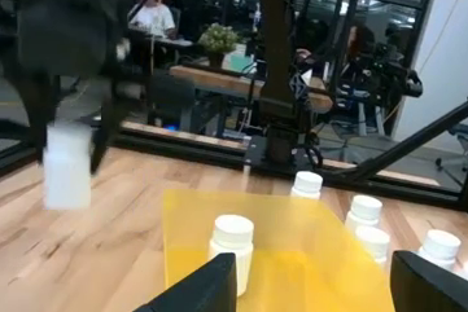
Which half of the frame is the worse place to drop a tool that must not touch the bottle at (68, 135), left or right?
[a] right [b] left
b
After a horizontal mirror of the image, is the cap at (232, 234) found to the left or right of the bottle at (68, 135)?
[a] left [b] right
a
